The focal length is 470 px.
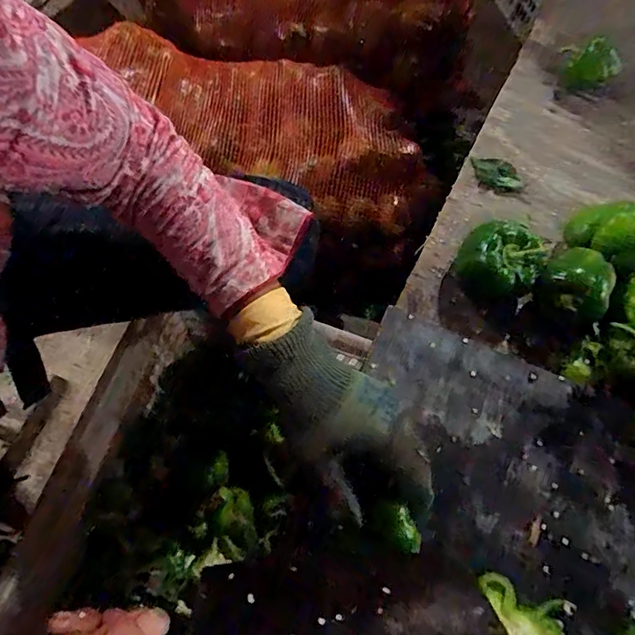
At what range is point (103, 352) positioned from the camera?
77.1cm

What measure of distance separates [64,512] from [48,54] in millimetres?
435

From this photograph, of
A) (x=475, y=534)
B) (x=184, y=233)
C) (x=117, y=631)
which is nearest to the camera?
(x=117, y=631)

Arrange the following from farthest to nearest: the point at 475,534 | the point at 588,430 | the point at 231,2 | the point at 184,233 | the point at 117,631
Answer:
the point at 231,2, the point at 588,430, the point at 475,534, the point at 184,233, the point at 117,631

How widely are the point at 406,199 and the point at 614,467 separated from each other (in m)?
0.414

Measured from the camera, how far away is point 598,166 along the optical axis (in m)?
0.587

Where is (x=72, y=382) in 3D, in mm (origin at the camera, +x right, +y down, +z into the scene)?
(-401, 105, 752)

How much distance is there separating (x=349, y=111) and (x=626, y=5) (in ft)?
2.075

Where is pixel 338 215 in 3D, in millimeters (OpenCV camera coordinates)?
(31, -159, 720)

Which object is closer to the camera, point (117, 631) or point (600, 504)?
point (117, 631)

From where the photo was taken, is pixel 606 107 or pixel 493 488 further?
pixel 606 107

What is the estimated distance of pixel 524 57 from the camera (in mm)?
638

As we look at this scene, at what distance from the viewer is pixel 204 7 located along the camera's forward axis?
0.815 metres

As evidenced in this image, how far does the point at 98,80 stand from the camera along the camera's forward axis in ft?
0.845

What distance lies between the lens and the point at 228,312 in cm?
33.7

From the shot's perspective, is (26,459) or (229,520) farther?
(26,459)

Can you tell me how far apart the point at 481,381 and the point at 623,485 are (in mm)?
134

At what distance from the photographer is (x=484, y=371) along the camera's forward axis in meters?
0.455

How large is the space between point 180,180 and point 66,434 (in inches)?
22.92

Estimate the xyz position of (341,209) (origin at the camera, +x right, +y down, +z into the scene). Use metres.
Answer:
(0.034, -0.167, 0.711)

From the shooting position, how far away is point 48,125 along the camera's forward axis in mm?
231

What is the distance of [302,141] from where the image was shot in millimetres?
703

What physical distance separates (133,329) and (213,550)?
0.901 ft
